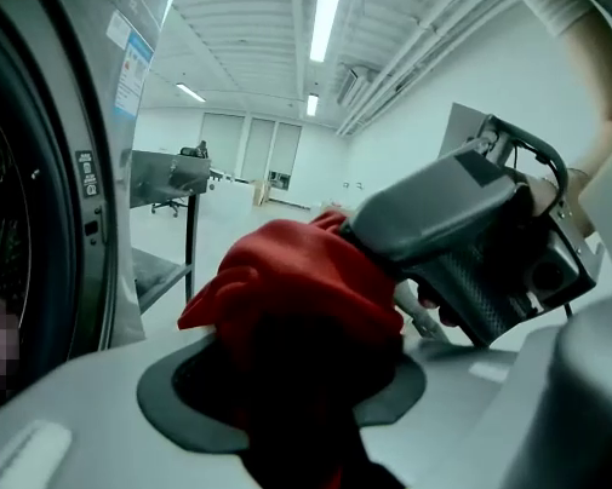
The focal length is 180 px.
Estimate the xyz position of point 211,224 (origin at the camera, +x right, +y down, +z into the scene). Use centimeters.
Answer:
(-134.3, -27.8, 238.3)

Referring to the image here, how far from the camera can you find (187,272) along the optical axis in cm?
77.5

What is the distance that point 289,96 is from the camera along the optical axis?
3.366 meters

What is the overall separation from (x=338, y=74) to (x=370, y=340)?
12.397 feet

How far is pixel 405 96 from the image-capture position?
6.966 feet

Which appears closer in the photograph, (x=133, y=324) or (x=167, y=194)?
(x=133, y=324)

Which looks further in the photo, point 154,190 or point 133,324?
point 154,190

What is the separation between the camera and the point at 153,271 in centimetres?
64.3

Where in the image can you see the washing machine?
(34,168)

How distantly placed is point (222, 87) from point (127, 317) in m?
5.029

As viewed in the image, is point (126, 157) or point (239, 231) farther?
point (239, 231)

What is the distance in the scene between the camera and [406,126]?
83.53 inches

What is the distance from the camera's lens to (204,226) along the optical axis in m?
2.234

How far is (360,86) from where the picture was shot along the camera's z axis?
92.57 inches

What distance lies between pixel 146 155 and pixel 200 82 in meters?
4.722

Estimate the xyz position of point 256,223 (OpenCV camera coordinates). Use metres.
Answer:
(-0.822, -0.351, 2.936)

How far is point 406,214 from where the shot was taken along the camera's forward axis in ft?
0.178

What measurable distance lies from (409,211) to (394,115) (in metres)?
3.479
